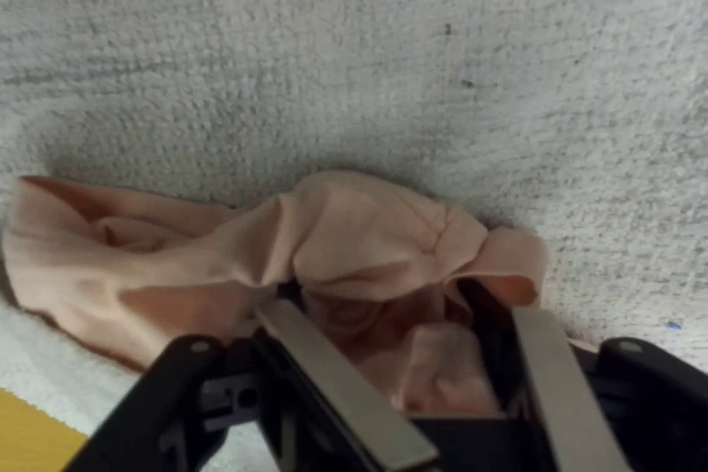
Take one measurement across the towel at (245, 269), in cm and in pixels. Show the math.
Physical span ≈ 14.9 cm
Edge pixels: (5, 231), (466, 305)
Span in pixels = √((466 − 5)² + (305 − 231)²) = 467 px
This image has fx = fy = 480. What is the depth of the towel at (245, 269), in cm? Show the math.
Depth = focal length × physical span / span in pixels = 480 × 14.9 / 467 = 15.3 cm
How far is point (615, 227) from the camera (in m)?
0.154
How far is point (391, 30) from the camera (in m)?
0.129
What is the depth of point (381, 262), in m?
0.144
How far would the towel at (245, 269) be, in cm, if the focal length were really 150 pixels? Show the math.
Depth = focal length × physical span / span in pixels = 150 × 14.9 / 467 = 4.8 cm
